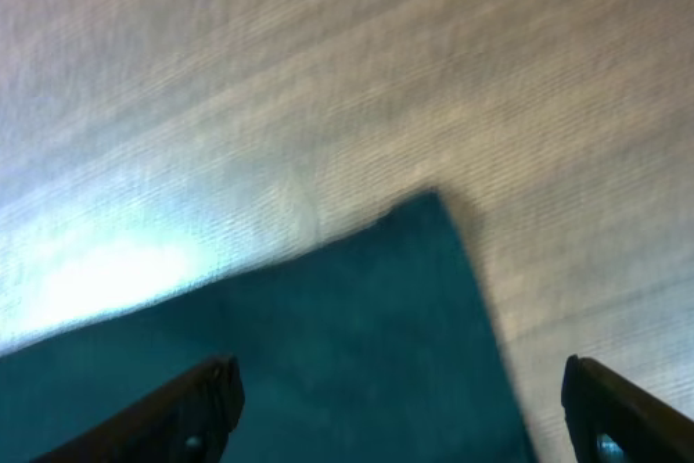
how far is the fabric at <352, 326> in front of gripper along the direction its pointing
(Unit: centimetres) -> about 8 cm
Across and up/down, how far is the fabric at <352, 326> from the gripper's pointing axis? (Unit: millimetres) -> 21 mm to the left and 53 mm down
